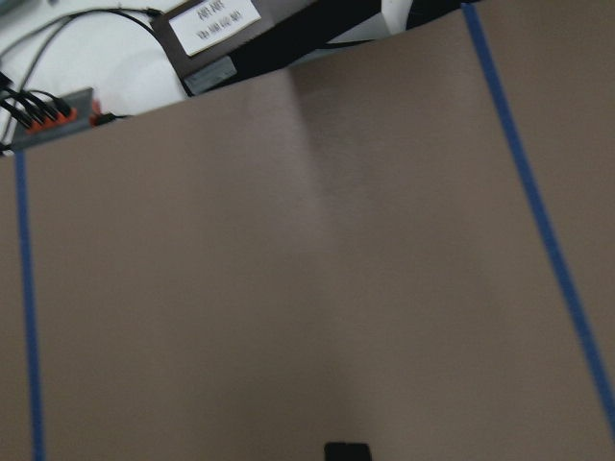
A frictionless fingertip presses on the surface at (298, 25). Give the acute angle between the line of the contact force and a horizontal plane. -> Around 12 deg
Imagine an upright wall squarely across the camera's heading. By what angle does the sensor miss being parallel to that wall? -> Around 75 deg
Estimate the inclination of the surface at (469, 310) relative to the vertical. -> Around 90 deg
